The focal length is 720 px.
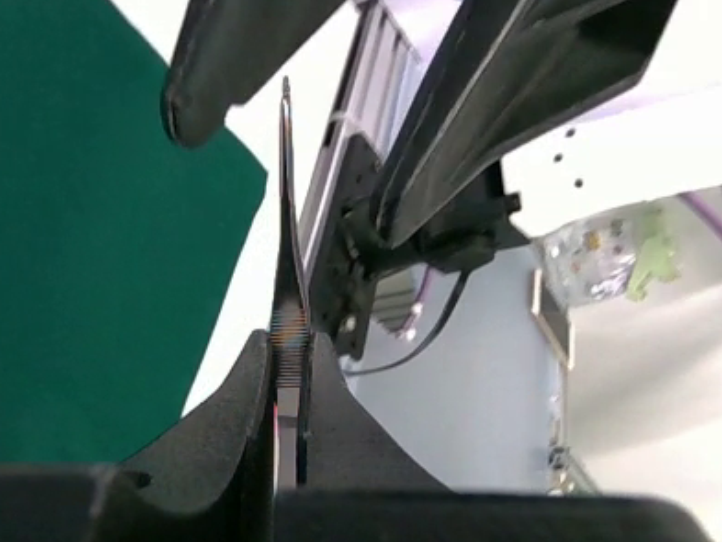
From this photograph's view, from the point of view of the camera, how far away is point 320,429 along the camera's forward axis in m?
0.09

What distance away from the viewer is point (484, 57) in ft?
0.34

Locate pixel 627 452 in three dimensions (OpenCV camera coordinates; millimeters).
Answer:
(446, 305, 1232)

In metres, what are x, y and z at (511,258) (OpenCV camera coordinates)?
(0.192, -0.017, 0.931)

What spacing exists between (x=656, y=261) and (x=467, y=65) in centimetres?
100.2

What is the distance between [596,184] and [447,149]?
38.7 cm

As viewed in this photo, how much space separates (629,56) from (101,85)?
1.061 ft

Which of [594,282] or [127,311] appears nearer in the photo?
[127,311]

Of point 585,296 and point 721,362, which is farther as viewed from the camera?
point 721,362

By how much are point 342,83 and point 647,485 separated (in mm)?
917

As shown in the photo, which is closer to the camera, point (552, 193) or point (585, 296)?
point (552, 193)

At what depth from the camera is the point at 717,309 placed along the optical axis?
116.0 cm

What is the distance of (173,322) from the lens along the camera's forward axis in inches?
16.07

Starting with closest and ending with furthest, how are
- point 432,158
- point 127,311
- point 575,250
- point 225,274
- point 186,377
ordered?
point 432,158, point 127,311, point 186,377, point 225,274, point 575,250

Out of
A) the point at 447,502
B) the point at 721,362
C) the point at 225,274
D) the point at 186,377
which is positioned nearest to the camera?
the point at 447,502

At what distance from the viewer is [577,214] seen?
478mm

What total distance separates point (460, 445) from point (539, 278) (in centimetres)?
36.4

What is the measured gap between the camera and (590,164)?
0.47m

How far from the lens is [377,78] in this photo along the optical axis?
0.70m

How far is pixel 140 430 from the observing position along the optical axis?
1.223ft

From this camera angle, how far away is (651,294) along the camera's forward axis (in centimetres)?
107.1

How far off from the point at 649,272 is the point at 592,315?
0.21m

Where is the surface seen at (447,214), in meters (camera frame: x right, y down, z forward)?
(0.060, -0.040, 0.511)
